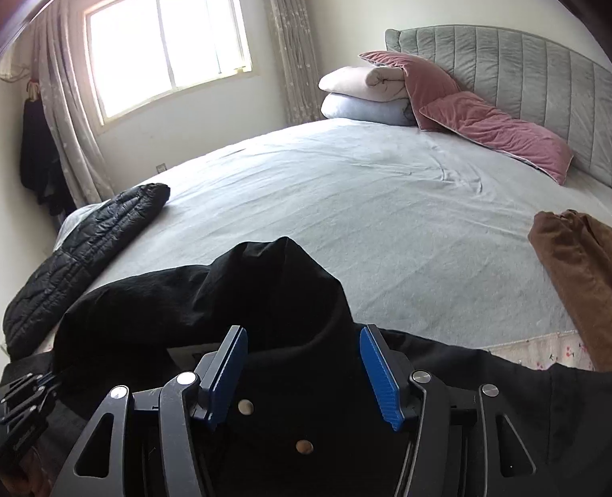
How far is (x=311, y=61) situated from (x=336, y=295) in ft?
7.853

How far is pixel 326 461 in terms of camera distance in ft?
0.395

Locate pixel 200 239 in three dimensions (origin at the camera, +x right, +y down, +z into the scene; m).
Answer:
(-0.189, -0.018, 0.415)

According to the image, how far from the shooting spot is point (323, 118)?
2.119 m

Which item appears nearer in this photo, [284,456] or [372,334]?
[372,334]

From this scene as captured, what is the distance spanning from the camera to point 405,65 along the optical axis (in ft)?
2.778

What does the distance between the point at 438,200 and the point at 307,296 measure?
377 mm

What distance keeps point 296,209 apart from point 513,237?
1.258ft

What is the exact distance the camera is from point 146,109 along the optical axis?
1.433 m

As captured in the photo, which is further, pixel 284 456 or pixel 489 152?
pixel 489 152

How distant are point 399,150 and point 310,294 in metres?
0.684

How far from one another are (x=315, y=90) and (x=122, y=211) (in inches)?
81.21

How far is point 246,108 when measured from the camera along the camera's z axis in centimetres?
186.7

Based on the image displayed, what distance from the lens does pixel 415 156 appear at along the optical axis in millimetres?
626

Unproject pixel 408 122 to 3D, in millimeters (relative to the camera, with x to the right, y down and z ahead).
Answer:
(466, -591, 964)

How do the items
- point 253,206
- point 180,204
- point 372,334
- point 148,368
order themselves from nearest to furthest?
point 372,334
point 148,368
point 253,206
point 180,204

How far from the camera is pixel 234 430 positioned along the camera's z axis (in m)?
0.133

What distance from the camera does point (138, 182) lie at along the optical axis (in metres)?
1.649

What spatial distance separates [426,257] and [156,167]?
81.80 inches

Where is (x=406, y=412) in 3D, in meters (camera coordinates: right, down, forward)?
(0.031, 0.049, 0.058)

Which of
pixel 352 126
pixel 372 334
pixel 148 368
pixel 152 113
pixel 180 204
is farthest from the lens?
pixel 152 113

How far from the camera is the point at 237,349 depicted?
0.318 ft

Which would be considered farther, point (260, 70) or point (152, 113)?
point (260, 70)
